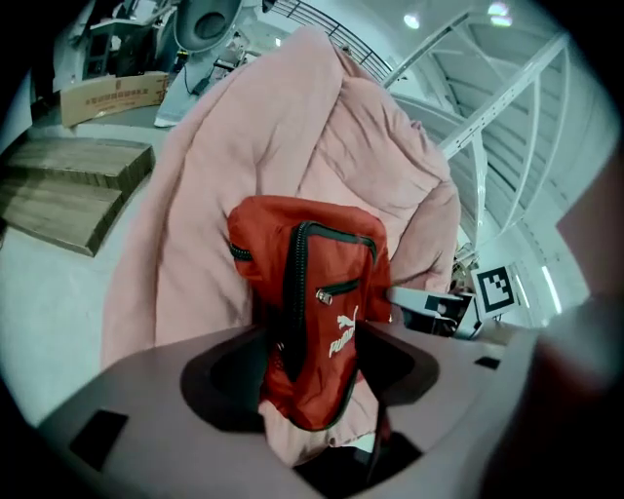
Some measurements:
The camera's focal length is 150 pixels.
The point at (438, 208) or the point at (206, 160): which one is farther away from the camera?
the point at (438, 208)
What's the difference between how far the point at (368, 268) is and how far the point at (241, 153) is from the camera?
roughly 11.9 cm
The point at (264, 230) is how far from the camera?
roughly 11.4 cm
Are the camera and the point at (210, 254) separated by more than 20 cm? (Y/N)
N
